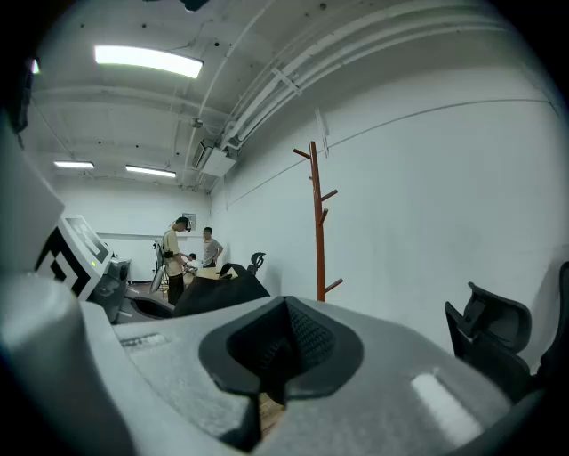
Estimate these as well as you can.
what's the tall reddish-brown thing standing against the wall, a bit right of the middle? a coat rack
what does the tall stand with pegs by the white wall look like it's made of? it looks like it's made of reddish-brown wood.
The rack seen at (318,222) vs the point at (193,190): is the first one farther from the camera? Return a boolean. false
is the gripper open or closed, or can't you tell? can't tell from this view
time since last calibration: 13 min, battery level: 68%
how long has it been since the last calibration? 13 min
